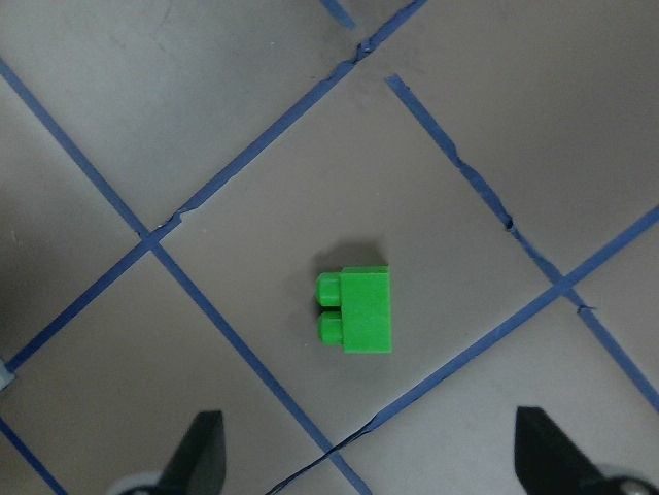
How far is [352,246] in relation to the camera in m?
0.389

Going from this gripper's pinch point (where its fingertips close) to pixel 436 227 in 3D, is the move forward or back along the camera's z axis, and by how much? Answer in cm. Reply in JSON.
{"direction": "forward", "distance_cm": 21.9}

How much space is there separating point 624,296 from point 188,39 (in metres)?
0.396

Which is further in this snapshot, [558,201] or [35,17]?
[35,17]

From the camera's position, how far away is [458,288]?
1.258 feet

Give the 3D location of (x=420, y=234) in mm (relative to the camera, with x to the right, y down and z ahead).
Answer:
(71, -10, 381)

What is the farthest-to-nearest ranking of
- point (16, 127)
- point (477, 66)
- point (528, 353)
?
point (16, 127) → point (528, 353) → point (477, 66)

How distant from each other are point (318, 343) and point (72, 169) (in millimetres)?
256

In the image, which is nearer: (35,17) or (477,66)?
(477,66)

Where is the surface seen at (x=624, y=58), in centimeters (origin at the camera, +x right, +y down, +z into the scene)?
(21.3, -13.8, 34.6)

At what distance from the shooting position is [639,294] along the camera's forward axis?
0.368m

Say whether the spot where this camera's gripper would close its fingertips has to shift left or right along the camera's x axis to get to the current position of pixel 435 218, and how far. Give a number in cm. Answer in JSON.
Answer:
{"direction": "right", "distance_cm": 7.0}

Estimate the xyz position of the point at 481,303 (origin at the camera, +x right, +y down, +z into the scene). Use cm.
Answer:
(12.0, 4.5, 38.3)

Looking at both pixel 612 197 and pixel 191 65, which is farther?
pixel 191 65

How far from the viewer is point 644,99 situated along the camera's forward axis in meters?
0.348

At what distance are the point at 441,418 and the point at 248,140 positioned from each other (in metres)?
0.278

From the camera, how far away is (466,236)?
1.237 ft

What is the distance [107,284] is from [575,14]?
16.86 inches

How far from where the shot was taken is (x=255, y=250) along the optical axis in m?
0.399

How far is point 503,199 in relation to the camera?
0.370m

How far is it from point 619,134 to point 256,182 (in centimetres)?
27.8

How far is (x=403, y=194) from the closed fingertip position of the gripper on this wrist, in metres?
0.244

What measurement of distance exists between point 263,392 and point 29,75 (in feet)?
1.093

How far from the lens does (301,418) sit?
0.413 metres

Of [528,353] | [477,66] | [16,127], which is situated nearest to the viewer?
[477,66]

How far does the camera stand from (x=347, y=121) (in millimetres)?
376

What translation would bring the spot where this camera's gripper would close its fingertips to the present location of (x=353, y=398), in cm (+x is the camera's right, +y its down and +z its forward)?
(0.7, 7.0, 24.6)
